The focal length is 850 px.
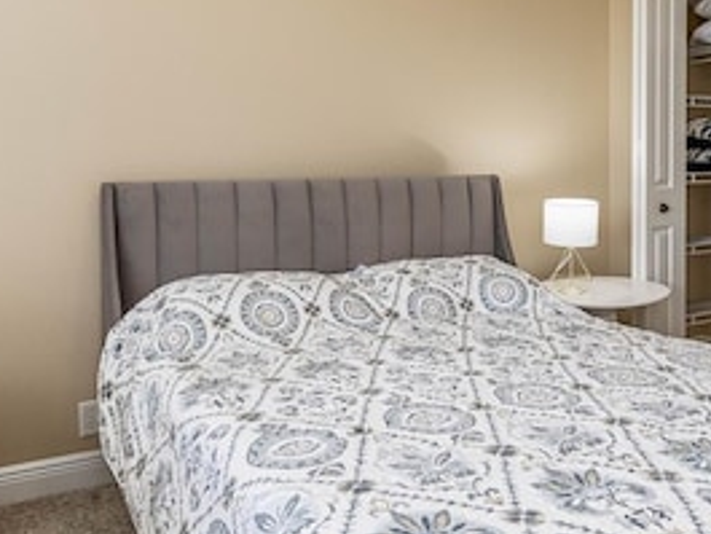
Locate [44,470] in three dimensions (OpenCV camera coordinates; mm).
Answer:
(-1077, 703, 3036)

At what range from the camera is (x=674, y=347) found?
2.46 metres

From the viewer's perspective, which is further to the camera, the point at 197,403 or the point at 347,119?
the point at 347,119

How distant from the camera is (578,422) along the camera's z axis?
1.81m

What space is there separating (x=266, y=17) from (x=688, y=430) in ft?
7.46

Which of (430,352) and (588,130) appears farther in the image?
(588,130)

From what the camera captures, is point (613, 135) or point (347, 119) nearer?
point (347, 119)

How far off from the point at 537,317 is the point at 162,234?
4.41 ft

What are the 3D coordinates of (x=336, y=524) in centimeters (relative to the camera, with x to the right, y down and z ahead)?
(-3, 40, 135)

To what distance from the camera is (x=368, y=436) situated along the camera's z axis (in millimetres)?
1763

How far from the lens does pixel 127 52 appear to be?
3.03m

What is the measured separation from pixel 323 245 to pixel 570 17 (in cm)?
179

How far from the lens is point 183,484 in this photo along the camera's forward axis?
6.06 feet

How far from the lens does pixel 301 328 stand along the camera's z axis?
8.94 feet

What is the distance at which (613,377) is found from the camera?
2158mm

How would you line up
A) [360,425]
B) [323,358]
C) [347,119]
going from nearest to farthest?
[360,425], [323,358], [347,119]

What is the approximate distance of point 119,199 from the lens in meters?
2.97

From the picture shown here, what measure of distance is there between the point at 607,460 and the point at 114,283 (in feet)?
6.23

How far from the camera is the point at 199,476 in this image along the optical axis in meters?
1.76

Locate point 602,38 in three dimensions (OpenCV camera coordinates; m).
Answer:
(1.23, -1.14, 4.15)

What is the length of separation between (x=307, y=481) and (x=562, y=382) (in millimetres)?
858

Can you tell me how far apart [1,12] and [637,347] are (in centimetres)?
229

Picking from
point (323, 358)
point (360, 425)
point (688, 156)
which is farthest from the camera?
point (688, 156)
